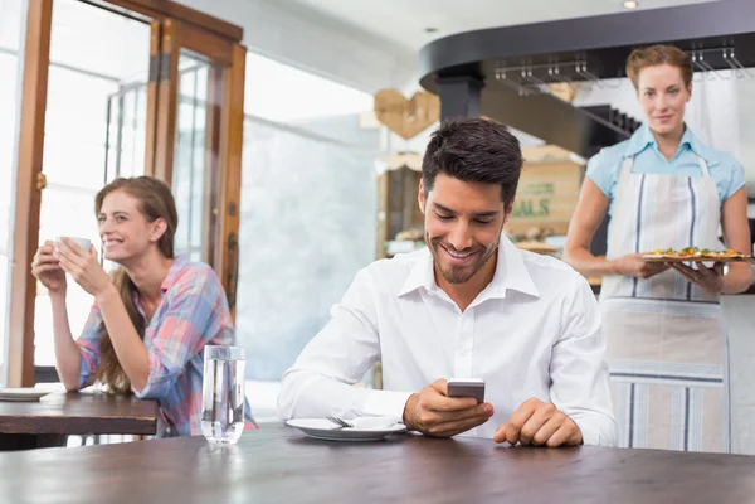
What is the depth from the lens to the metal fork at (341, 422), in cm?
168.9
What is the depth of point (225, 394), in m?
1.589
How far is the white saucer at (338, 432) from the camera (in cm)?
164.6
